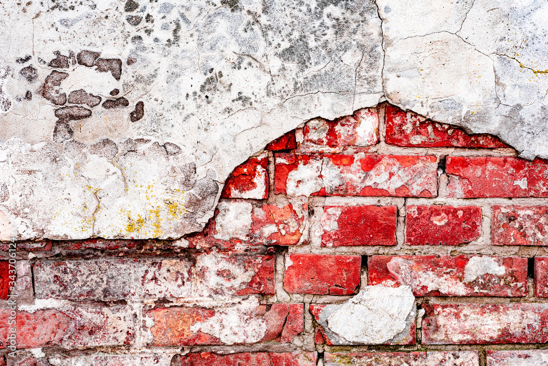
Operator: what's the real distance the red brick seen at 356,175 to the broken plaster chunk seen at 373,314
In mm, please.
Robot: 219 mm
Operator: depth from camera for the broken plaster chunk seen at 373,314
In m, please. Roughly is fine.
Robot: 0.70 m
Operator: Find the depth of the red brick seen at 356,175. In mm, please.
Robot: 694 mm
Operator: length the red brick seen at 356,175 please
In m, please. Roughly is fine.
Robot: 0.25 m
